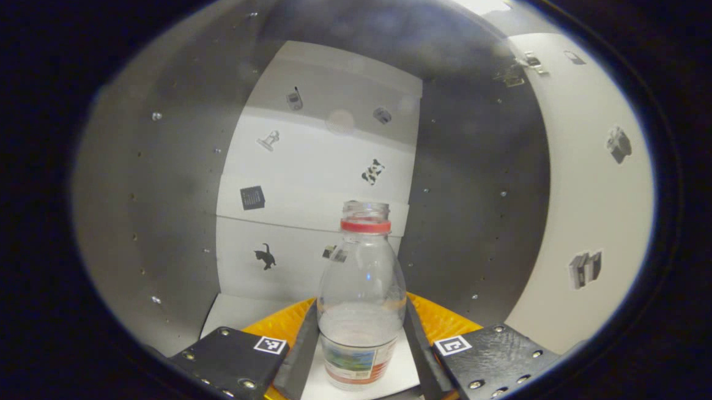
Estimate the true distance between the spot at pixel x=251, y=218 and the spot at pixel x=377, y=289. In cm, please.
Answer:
Somewhere around 27.6cm.
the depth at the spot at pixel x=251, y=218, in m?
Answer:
The spot at pixel x=251, y=218 sits about 0.298m away.
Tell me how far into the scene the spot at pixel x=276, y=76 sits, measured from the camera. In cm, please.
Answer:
29.1cm.
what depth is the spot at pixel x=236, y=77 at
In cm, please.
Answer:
The camera is 18.2cm from the spot at pixel x=236, y=77.
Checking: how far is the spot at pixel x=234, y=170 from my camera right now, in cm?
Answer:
Maybe 28.2cm.
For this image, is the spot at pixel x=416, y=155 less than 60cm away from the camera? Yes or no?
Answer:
Yes.
